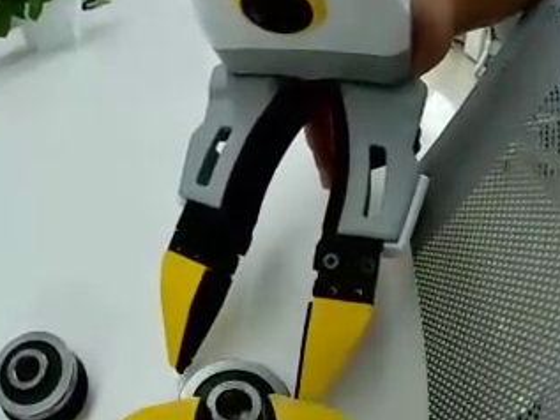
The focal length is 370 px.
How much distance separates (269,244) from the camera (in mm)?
208

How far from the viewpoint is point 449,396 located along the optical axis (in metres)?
0.16

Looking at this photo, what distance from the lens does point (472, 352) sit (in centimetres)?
16.7

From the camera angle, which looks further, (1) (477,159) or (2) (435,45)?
(1) (477,159)

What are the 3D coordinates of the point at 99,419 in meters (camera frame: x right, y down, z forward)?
(-0.073, 0.086, 0.123)

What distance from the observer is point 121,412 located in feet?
0.42

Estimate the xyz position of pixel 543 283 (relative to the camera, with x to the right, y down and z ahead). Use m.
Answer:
(0.132, 0.034, 0.150)

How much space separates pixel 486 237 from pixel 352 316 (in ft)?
0.42

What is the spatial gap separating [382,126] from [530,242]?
0.373 feet

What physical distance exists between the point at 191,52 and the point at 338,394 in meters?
0.50

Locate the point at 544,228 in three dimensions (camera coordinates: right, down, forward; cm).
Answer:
(14.0, 0.8, 16.1)

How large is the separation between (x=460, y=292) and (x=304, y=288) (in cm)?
9.5

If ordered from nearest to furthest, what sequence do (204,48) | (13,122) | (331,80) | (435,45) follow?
(331,80)
(435,45)
(13,122)
(204,48)

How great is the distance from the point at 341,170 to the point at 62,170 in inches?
9.11

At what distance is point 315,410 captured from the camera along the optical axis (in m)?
0.10

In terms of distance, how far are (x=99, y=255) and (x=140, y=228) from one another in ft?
0.10

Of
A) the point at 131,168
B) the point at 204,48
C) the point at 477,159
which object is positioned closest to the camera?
the point at 477,159

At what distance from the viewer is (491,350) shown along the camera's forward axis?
0.519ft

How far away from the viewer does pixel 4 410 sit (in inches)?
4.10

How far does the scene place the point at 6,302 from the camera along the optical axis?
0.527ft

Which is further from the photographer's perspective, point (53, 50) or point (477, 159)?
point (53, 50)

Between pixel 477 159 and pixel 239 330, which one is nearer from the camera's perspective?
pixel 239 330

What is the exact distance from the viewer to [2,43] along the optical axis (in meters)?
0.80
